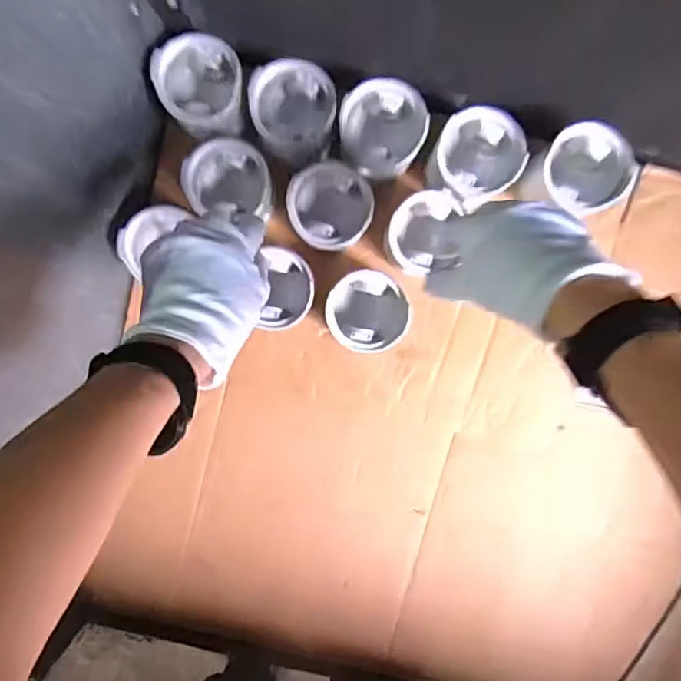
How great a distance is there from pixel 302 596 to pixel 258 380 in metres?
0.284

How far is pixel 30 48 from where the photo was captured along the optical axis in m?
0.391

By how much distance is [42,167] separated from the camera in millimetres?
447

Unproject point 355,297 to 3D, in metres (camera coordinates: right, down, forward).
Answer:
(0.017, -0.047, 0.636)

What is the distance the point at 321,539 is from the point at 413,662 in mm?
190

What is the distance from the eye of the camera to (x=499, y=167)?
23.55 inches

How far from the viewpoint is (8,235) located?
43.1cm

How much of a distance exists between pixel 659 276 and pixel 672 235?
1.82 inches

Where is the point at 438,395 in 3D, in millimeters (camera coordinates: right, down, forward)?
(117, 66, 683)

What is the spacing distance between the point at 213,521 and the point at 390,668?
0.288 m

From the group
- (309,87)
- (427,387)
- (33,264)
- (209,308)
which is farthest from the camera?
(427,387)

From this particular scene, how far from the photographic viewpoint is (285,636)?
724mm

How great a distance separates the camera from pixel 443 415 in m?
0.684

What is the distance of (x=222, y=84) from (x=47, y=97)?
23.1 cm

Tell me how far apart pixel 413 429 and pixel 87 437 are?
18.54 inches

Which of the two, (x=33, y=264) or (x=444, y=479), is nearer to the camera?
(x=33, y=264)

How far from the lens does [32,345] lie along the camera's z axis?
49.8 centimetres

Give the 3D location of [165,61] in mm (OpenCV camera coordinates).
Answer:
(-173, -275, 563)

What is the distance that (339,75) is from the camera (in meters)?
0.592

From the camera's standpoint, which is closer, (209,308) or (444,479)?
(209,308)

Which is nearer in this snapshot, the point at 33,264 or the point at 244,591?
the point at 33,264

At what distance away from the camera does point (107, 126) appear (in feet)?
1.715

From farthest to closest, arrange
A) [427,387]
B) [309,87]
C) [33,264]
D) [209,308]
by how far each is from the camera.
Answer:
[427,387]
[309,87]
[33,264]
[209,308]
